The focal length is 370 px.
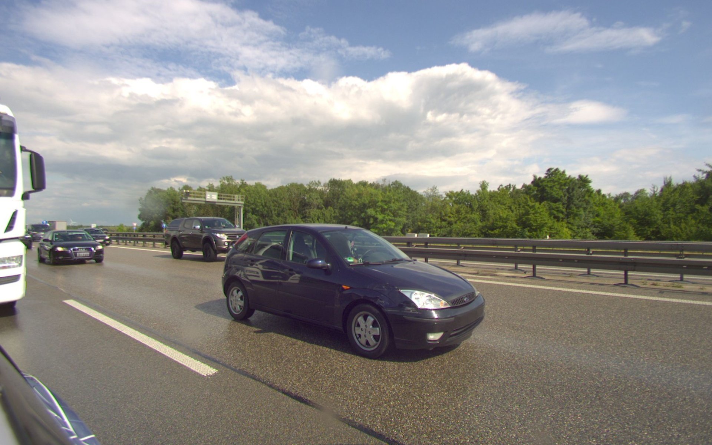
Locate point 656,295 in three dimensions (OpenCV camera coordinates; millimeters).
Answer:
(6010, 1418, 7254)

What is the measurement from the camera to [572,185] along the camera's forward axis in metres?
52.9

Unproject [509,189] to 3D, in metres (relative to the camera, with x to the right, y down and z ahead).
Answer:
(26.00, -5.03, 60.53)

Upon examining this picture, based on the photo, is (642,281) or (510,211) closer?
(642,281)

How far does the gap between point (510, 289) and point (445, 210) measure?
48629 mm

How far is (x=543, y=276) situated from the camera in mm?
10524

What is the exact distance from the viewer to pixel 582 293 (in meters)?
7.39

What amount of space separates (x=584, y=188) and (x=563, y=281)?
53159 mm

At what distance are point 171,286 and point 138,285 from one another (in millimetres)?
1035

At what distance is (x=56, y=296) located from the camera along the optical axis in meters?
8.10

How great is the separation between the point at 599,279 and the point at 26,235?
504 inches

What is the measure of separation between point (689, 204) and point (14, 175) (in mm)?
56912

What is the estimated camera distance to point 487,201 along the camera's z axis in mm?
55931

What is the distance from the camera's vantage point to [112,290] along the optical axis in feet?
28.9

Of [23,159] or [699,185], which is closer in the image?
[23,159]

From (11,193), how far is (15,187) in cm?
11

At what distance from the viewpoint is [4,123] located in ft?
20.8

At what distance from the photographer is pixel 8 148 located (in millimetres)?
6730

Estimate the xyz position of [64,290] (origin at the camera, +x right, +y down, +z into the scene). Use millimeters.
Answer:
(-6837, 1616, 8847)

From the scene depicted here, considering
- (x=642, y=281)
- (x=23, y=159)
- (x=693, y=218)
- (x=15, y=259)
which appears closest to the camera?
(x=15, y=259)

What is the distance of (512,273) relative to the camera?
1104cm

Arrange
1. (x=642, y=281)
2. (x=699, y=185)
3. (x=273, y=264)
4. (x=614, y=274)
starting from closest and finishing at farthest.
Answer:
(x=273, y=264)
(x=642, y=281)
(x=614, y=274)
(x=699, y=185)
